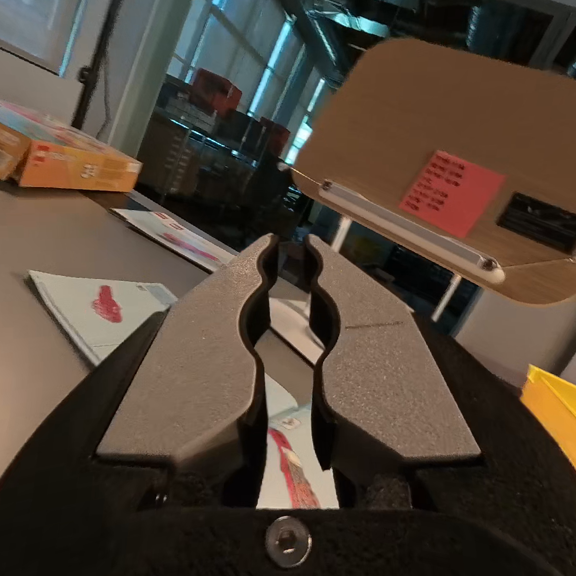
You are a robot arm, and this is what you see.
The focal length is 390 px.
Ranking the spot at pixel (216, 25) and the spot at pixel (361, 353) by depth, the farther comes out as the spot at pixel (216, 25).
The spot at pixel (393, 200) lies at roughly 43 cm from the camera.
The depth of the spot at pixel (135, 450) is 7 cm.
The camera sees the spot at pixel (227, 14) at a depth of 429 cm.
The direct distance between the spot at pixel (494, 42) and the spot at pixel (177, 157) works out to 326 cm.
From the lens, the spot at pixel (177, 157) is about 376 cm away.
